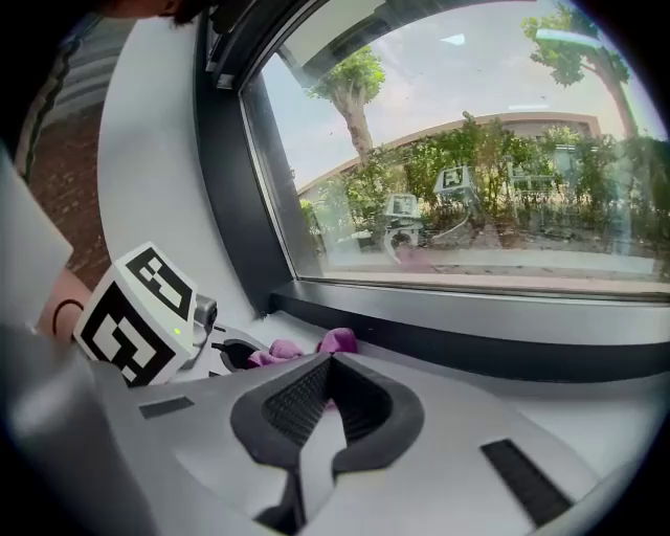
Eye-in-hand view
Question: What depth would a depth sensor at the camera report for the spot at (x=466, y=344)?
Answer: 11.7 centimeters

Question: distance from camera to the cloth at (x=338, y=342)?
Answer: 18.7 centimeters

Question: Tell me how much more distant the spot at (x=290, y=170) is than the spot at (x=313, y=399).
Answer: 22.9 centimeters

Question: What's the distance to the spot at (x=228, y=219) from the camera position?
Answer: 29.3 centimeters

Question: Does the spot at (x=421, y=203) fall at a range of less than 10 centimeters from the camera? Return a boolean.
Answer: false

Question: How far back from the lens is the spot at (x=466, y=213)?
Answer: 15.3 centimeters

Question: Based on this photo, what's the distance between the spot at (x=290, y=170) and the cloth at (x=338, y=342)?
Answer: 35.6 centimeters

